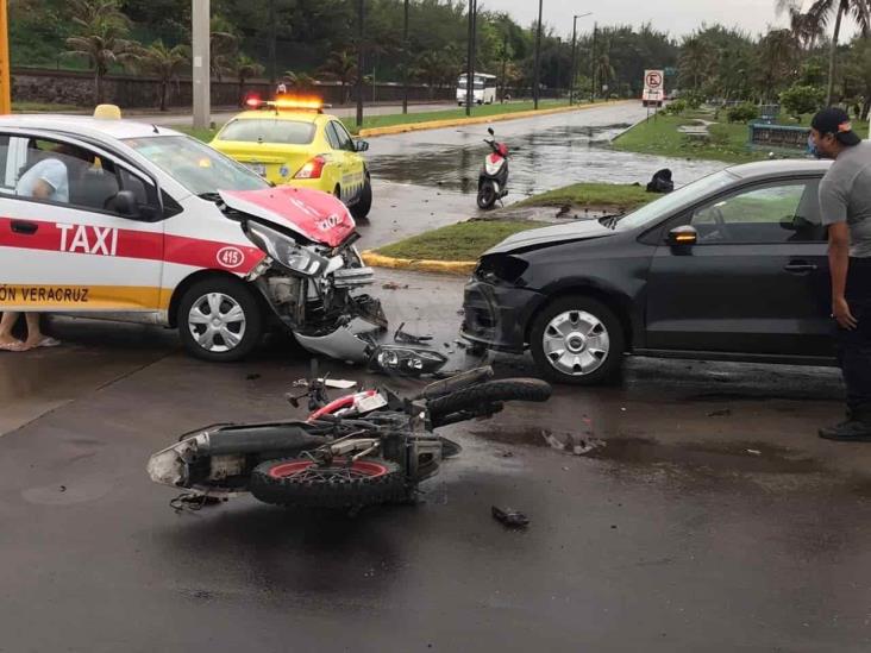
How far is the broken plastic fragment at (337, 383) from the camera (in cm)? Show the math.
Opposite edges: (321, 380), (357, 383)
True span ≈ 20.3 cm
Span in pixels = √((357 − 321)² + (383 − 380)²) = 36 px
Focal length ≈ 1010 px
Distance = focal length × true span ÷ span in pixels = 1010 × 20.3 ÷ 36 = 569.5 cm
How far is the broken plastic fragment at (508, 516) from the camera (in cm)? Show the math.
Opposite edges: (491, 514), (529, 523)
True span ≈ 19.2 cm
Span in pixels = √((529 − 491)² + (523 − 514)²) = 39 px
Distance = focal length × true span ÷ span in pixels = 1010 × 19.2 ÷ 39 = 497.2 cm
